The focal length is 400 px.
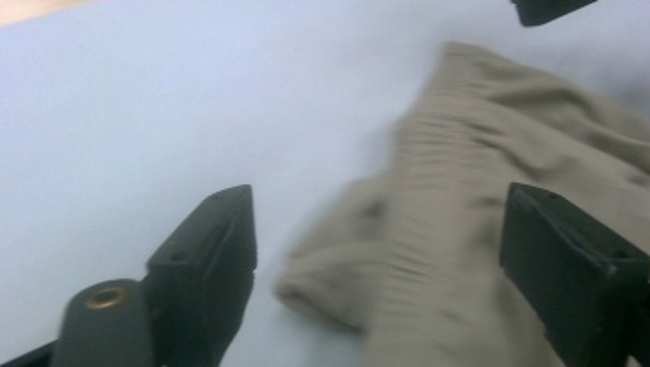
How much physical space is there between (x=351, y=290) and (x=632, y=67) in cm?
31.4

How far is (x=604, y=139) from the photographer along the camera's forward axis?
0.722ft

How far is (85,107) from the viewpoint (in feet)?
0.79

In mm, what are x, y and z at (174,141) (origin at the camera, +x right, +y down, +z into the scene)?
(-84, -24, 227)

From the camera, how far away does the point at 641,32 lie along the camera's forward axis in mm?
355

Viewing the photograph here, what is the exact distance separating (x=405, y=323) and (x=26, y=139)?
21.9 centimetres

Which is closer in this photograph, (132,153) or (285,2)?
(132,153)

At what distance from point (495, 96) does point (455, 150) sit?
6.4cm

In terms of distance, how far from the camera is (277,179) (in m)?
0.21

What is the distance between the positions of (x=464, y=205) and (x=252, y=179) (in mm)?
107

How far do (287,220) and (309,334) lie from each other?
0.06 meters

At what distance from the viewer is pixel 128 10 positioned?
314 mm

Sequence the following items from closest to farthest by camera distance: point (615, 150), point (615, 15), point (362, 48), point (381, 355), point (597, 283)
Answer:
point (597, 283) < point (381, 355) < point (615, 150) < point (362, 48) < point (615, 15)

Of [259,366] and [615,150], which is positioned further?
[615,150]

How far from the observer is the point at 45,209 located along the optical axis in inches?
7.60

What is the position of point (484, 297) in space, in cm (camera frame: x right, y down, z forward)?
(6.5, 4.6, 15.9)

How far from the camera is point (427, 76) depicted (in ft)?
0.93

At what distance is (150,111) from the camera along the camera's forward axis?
24.1cm

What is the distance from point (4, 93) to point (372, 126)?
220mm

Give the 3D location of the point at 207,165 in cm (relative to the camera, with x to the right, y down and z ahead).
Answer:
(-6.2, -1.0, 21.7)

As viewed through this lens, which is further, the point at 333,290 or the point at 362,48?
the point at 362,48

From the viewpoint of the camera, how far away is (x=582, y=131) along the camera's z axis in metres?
0.22

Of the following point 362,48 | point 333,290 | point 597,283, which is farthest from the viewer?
point 362,48
